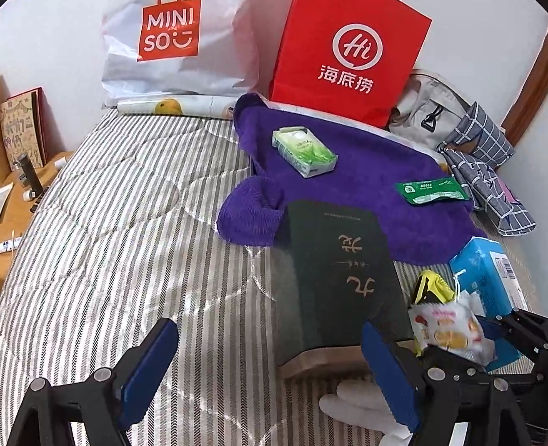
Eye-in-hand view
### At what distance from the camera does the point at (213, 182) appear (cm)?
26.9

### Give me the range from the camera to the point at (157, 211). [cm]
22.9

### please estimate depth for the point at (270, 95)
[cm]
41.4

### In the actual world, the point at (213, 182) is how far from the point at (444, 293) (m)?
0.272

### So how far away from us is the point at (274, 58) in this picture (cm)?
39.8

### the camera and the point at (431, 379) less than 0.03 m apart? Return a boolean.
false

